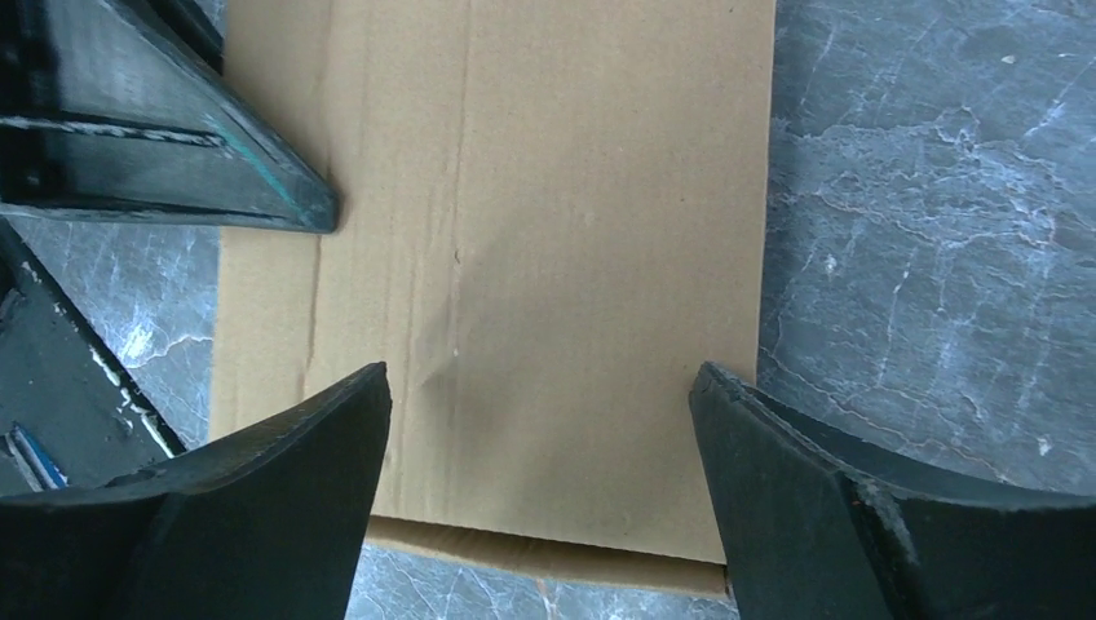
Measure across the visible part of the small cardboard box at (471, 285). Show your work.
Real size ≈ 16.0 cm
Edges: (221, 275), (758, 298)
Size in the image = √((758 - 221)² + (298 - 275)²) = 537 px
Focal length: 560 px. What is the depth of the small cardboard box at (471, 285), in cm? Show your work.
Distance from the camera = focal length × real size / size in the image = 560 × 16.0 / 537 = 16.7 cm
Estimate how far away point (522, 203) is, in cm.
16.8
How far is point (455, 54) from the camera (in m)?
0.174
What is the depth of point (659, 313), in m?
0.157
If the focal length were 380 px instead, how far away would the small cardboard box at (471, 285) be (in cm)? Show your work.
Distance from the camera = focal length × real size / size in the image = 380 × 16.0 / 537 = 11.3 cm
